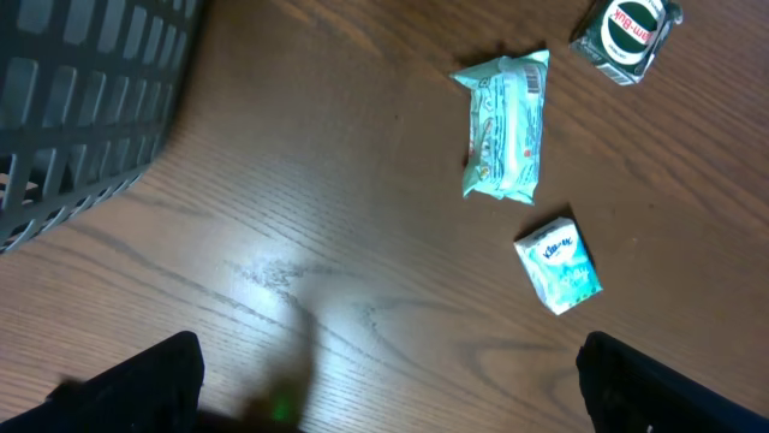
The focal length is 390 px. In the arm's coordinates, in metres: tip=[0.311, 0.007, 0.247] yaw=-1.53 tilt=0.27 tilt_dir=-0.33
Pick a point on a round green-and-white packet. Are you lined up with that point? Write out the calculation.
Round green-and-white packet: at (625, 35)
Spot straight below the gripper: (357, 197)
Error right in the picture ≈ 0.212 m
Error up in the picture ≈ 0.134 m
Picture right, in the arm's axes = (cos(yaw), sin(yaw)) = (cos(-1.53), sin(-1.53)) = (0.041, -0.999)
Picture up, in the arm's axes = (-sin(yaw), cos(yaw)) = (0.999, 0.041)
Move = error right × picture right + error up × picture up = 0.212 × (0.041, -0.999) + 0.134 × (0.999, 0.041) = (0.143, -0.206) m
Target = tip + move = (0.311, 0.007) + (0.143, -0.206) = (0.454, -0.199) m
Distance to move = √(0.143² + (-0.206)²) = 0.251 m
Lined up (within 0.02 m)? 0.251 ≥ 0.02, so no
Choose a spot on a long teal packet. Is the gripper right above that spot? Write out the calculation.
Long teal packet: at (505, 124)
Spot straight below the gripper: (357, 197)
Error right in the picture ≈ 0.116 m
Error up in the picture ≈ 0.063 m
Picture right, in the arm's axes = (cos(yaw), sin(yaw)) = (cos(-1.53), sin(-1.53)) = (0.041, -0.999)
Picture up, in the arm's axes = (-sin(yaw), cos(yaw)) = (0.999, 0.041)
Move = error right × picture right + error up × picture up = 0.116 × (0.041, -0.999) + 0.063 × (0.999, 0.041) = (0.068, -0.113) m
Target = tip + move = (0.311, 0.007) + (0.068, -0.113) = (0.379, -0.106) m
Distance to move = √(0.068² + (-0.113)²) = 0.132 m
Lined up (within 0.02 m)? 0.132 ≥ 0.02, so no
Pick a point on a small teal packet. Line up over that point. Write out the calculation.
Small teal packet: at (559, 265)
Spot straight below the gripper: (357, 197)
Error right in the picture ≈ 0.175 m
Error up in the picture ≈ -0.055 m
Picture right, in the arm's axes = (cos(yaw), sin(yaw)) = (cos(-1.53), sin(-1.53)) = (0.041, -0.999)
Picture up, in the arm's axes = (-sin(yaw), cos(yaw)) = (0.999, 0.041)
Move = error right × picture right + error up × picture up = 0.175 × (0.041, -0.999) + (-0.055) × (0.999, 0.041) = (-0.048, -0.177) m
Target = tip + move = (0.311, 0.007) + (-0.048, -0.177) = (0.263, -0.170) m
Distance to move = √((-0.048)² + (-0.177)²) = 0.183 m
Lined up before moving (within 0.02 m)? 0.183 ≥ 0.02, so no
